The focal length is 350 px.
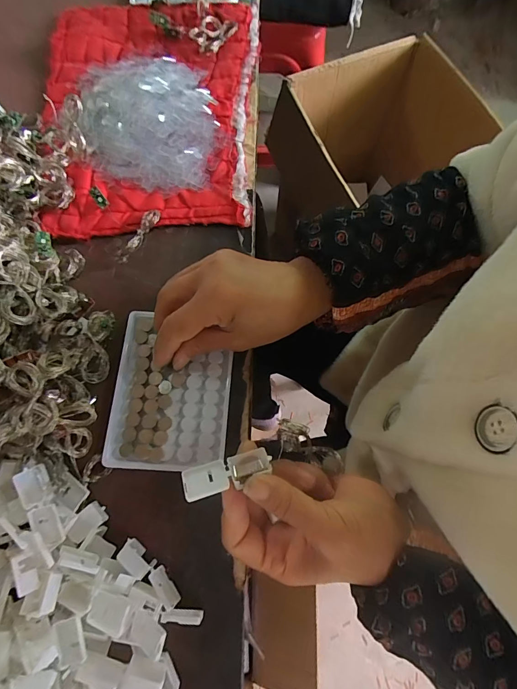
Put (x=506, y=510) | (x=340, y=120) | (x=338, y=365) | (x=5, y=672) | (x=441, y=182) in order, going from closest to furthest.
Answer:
1. (x=506, y=510)
2. (x=5, y=672)
3. (x=441, y=182)
4. (x=338, y=365)
5. (x=340, y=120)

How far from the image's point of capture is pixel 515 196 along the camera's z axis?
24.8 cm

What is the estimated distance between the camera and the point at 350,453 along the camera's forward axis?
0.374 meters

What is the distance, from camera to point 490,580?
18.3 centimetres

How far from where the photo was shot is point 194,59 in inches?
15.67

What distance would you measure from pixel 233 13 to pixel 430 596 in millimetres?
597

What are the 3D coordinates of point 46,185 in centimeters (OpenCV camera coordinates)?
(-19.6, -14.7, 32.5)

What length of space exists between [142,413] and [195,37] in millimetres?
418

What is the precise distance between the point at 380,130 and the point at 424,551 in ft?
3.162

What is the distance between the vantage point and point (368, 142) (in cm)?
91.7

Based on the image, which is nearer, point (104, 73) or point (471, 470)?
point (471, 470)

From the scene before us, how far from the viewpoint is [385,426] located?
27.5 centimetres

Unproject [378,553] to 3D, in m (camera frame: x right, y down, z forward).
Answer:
(0.072, 0.127, 0.212)

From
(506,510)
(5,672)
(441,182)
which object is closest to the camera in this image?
(506,510)

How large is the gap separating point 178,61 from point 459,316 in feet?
1.347

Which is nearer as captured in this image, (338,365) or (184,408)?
(184,408)

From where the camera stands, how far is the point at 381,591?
0.216 m

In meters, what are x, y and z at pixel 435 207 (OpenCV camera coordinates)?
(0.141, -0.109, 0.280)

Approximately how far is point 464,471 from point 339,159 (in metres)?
0.970

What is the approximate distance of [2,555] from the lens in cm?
24.9

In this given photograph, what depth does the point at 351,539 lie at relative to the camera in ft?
0.678

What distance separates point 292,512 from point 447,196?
0.874 ft
